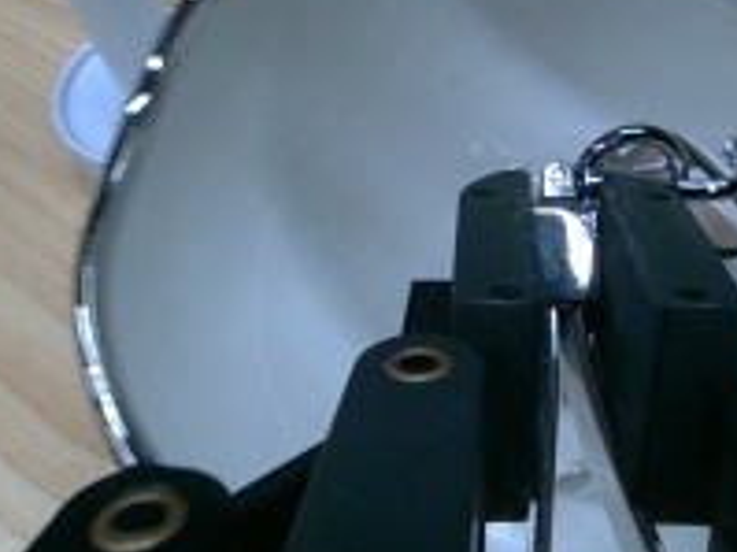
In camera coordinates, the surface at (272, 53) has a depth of 5.4 in.
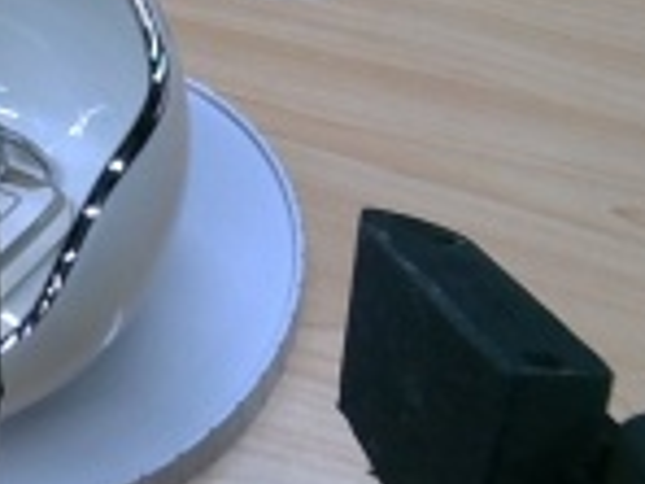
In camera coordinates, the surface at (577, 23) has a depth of 14.1 in.
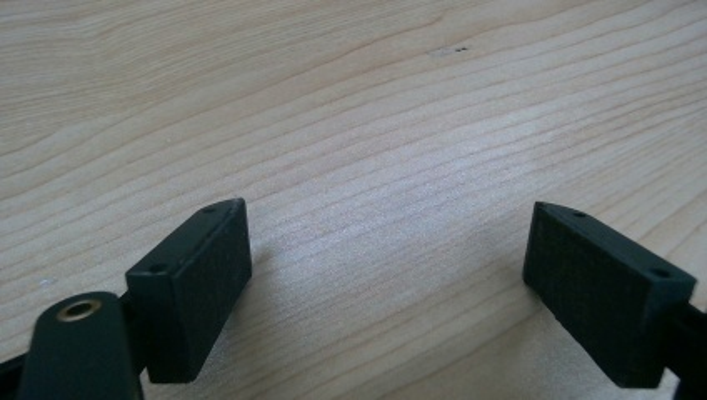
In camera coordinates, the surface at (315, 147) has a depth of 5.0 in.
